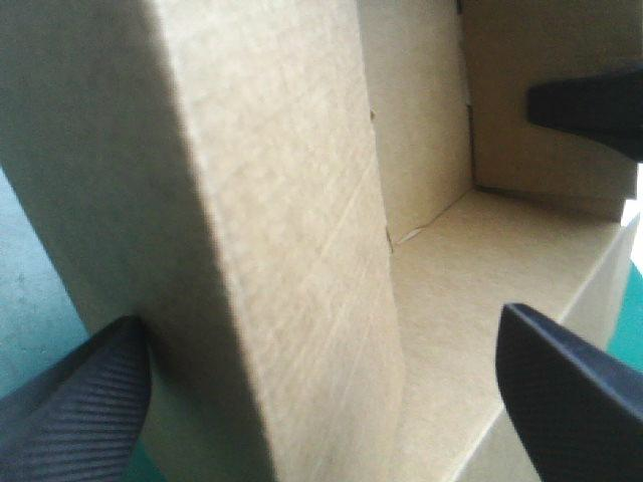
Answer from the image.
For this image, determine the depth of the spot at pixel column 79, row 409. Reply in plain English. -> Around 8.8cm.
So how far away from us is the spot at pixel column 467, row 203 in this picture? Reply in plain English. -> 32.5cm or so.
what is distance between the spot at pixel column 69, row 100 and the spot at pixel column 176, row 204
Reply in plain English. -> Estimated: 3.3cm.
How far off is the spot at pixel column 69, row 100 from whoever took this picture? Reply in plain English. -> Depth: 9.7cm.
